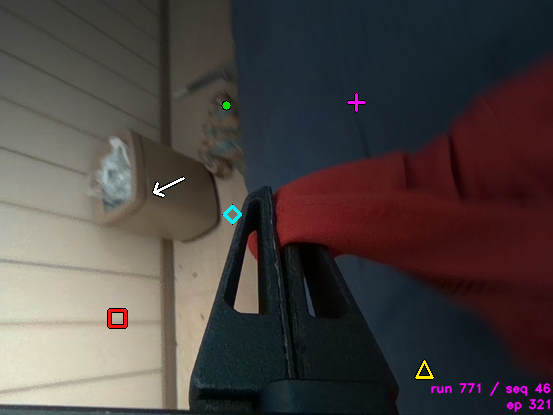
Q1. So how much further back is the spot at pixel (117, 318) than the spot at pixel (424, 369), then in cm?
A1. 80.4 cm.

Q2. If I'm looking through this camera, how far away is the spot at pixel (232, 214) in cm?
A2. 113.0 cm.

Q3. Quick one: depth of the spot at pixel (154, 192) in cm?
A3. 93.2 cm.

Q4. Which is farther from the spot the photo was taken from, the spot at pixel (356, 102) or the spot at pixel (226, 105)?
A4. The spot at pixel (226, 105).

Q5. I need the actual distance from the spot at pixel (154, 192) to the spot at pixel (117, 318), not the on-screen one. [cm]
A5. 36.6 cm.

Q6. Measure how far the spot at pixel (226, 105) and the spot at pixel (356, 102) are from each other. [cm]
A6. 95.4 cm.

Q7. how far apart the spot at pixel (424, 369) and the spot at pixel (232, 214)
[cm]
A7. 96.9 cm.

